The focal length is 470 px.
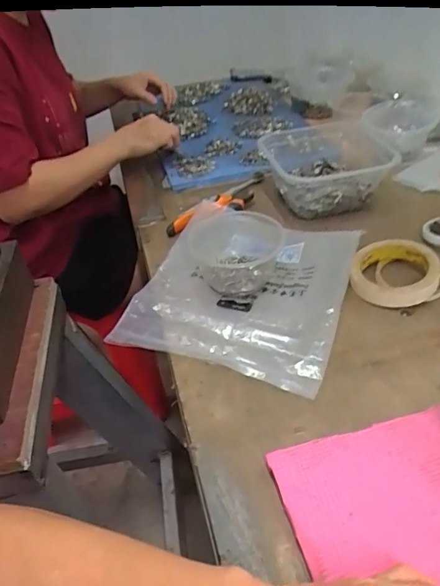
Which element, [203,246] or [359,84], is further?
[359,84]

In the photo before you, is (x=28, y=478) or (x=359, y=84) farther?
(x=359, y=84)

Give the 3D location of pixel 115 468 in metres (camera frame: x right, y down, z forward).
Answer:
(-0.245, 0.411, 1.099)

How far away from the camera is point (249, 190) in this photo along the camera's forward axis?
29.47 inches

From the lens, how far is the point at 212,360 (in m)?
0.48

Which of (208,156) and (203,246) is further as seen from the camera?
(208,156)

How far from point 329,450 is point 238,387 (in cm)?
10.6

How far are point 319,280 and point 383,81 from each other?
1.962 ft

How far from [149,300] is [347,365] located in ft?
0.81

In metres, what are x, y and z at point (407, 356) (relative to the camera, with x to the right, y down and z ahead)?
(0.191, 0.065, 0.478)

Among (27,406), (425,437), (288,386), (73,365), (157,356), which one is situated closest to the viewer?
(425,437)

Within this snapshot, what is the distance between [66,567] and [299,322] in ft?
1.08

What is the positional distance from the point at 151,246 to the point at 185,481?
0.65m

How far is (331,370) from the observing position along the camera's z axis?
46.7 centimetres

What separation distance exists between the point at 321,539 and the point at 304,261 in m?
0.34

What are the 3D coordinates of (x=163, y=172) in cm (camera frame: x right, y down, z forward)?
(-9.5, -20.4, 79.7)

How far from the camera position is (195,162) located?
817mm

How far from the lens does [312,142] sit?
0.81 metres

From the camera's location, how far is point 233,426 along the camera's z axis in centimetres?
42.9

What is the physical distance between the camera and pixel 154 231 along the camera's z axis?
68.5cm

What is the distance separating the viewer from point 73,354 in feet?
2.40

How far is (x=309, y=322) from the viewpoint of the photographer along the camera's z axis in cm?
51.9

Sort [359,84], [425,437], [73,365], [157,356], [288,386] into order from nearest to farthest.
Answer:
[425,437]
[288,386]
[73,365]
[359,84]
[157,356]
